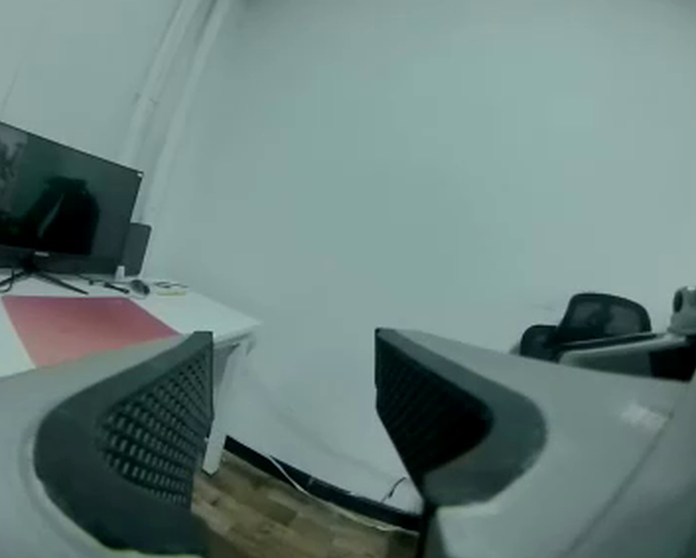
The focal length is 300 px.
If you measured straight from the surface at x=363, y=75 to the surface at x=507, y=257 with a ruler, what would you get (cm)? Leave out the unit.
=> 101.8
The surface at x=71, y=338 vs the surface at x=363, y=75, which is nearer the lens?
=> surface at x=71, y=338
Camera distance of the surface at x=249, y=436 (cm)? Leave out the unit.
=> 142.3
Between the surface at x=472, y=239 and the surface at x=46, y=217, what's closest to the camera?
=> surface at x=46, y=217
